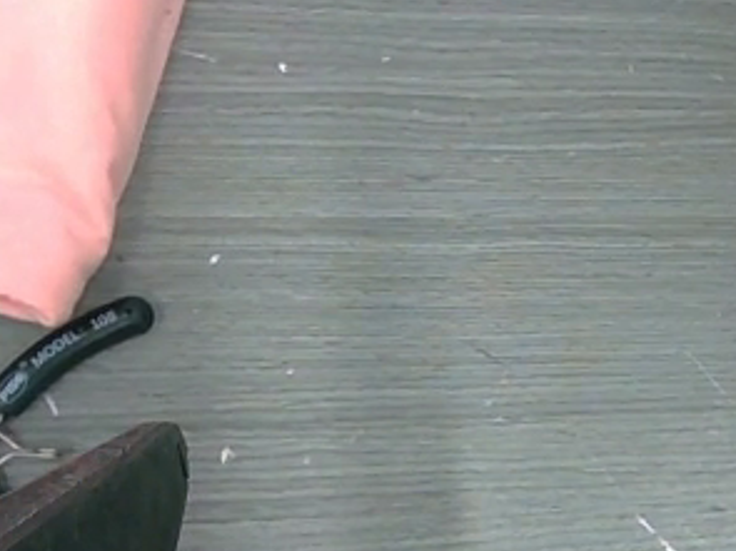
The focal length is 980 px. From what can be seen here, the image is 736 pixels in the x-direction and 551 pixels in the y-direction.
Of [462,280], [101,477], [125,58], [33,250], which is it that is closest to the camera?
[101,477]

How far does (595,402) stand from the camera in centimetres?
33.4

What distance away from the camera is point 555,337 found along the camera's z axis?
33.8 cm

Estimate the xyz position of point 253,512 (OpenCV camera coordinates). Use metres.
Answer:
(-0.036, 0.077, 0.317)

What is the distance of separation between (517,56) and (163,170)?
0.133m

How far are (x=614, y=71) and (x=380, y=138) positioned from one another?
0.093 metres

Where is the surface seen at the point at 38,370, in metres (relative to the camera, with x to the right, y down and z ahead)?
(-0.100, 0.030, 0.311)

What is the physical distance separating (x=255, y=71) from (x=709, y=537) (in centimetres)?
22.7

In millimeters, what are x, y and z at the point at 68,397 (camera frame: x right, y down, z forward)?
(-94, 39, 321)

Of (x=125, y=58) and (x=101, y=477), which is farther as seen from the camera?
(x=125, y=58)

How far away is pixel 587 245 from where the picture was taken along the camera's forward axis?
0.346 meters

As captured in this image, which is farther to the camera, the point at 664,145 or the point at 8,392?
the point at 664,145

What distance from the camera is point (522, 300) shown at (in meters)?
0.340

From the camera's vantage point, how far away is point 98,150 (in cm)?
30.9

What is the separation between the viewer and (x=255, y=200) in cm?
34.0

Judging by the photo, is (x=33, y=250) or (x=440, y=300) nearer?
(x=33, y=250)

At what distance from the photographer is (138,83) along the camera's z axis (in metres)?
0.323

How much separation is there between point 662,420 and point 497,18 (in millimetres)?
158

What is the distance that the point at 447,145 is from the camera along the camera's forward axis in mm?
350

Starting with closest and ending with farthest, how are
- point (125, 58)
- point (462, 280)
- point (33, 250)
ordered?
point (33, 250) → point (125, 58) → point (462, 280)

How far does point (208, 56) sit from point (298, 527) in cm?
16.4

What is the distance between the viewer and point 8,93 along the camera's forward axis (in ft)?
0.999
